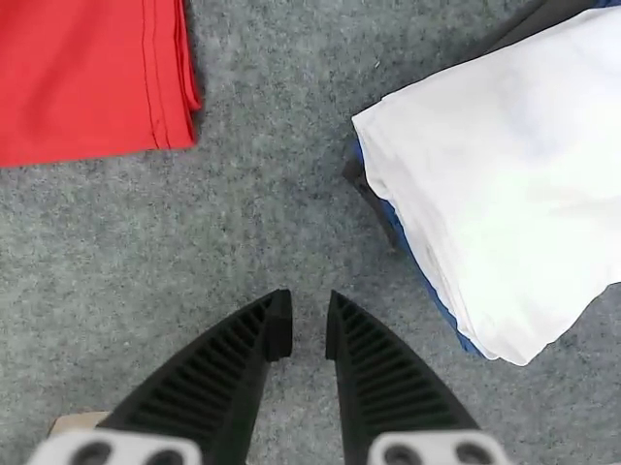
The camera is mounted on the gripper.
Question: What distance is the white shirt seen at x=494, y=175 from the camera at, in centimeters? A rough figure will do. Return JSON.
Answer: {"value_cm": 21}

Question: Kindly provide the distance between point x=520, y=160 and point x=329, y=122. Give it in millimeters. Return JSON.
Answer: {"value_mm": 103}

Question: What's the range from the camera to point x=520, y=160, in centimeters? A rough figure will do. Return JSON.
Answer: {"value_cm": 21}

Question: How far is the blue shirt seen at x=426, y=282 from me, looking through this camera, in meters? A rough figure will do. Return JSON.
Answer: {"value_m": 0.24}

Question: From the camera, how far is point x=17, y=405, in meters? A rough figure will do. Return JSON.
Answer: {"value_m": 0.26}

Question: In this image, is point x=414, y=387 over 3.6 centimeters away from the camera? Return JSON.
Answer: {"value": true}

